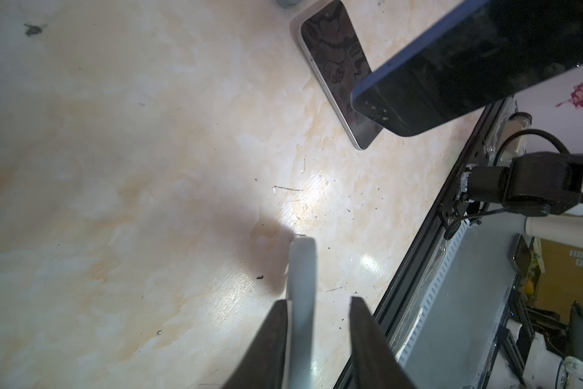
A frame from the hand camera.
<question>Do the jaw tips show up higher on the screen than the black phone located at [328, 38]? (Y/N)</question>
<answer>N</answer>
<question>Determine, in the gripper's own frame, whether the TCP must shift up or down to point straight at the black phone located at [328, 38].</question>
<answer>up</answer>
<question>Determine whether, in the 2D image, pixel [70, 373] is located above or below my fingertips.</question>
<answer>below</answer>
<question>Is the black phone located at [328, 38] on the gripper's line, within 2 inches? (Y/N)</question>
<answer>N</answer>
